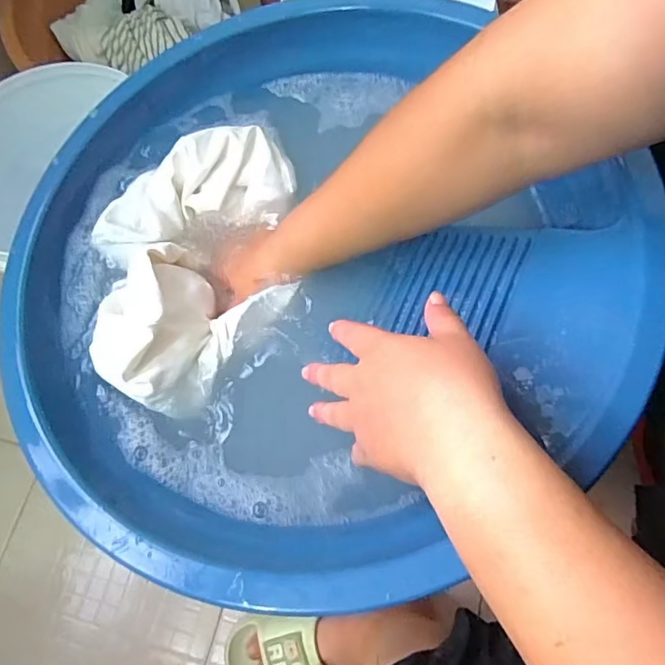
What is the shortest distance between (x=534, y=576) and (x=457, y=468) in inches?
1.91

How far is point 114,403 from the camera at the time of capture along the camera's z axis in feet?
1.360

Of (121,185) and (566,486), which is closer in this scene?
(566,486)

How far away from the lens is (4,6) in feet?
2.568

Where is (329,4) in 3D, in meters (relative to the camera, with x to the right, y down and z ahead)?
(-0.002, -0.298, 0.465)

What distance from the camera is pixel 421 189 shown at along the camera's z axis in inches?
13.03

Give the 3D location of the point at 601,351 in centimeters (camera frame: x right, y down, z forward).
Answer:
(17.1, 1.2, 32.8)

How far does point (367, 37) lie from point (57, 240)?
1.092 feet

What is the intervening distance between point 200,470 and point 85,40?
78.7 centimetres

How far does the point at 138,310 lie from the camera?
0.411m

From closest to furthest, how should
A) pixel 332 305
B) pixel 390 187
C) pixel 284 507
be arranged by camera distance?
1. pixel 390 187
2. pixel 284 507
3. pixel 332 305

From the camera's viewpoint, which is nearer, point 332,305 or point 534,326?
point 534,326

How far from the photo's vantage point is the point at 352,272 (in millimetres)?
438

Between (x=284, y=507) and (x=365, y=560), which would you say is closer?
(x=365, y=560)

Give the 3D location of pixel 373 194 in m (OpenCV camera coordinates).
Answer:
(0.028, -0.095, 0.354)

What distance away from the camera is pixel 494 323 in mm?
370

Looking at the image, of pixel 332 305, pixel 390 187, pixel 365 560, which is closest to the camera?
pixel 365 560

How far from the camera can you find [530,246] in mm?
380

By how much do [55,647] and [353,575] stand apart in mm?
564

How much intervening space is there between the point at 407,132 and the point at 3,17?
79.2cm

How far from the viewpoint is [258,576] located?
0.312m

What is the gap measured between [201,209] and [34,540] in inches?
20.66

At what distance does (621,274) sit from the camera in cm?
34.4
